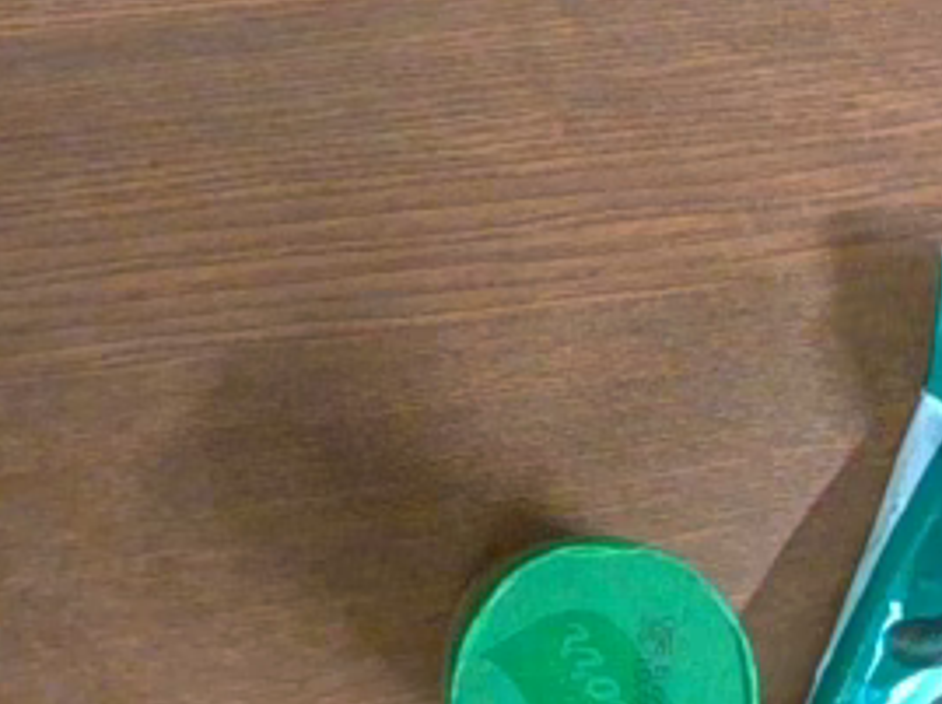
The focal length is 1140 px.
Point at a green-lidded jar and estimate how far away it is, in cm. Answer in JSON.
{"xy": [600, 653], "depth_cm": 24.4}
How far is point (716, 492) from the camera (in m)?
0.333
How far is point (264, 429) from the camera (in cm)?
32.2
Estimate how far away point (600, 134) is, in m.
0.348
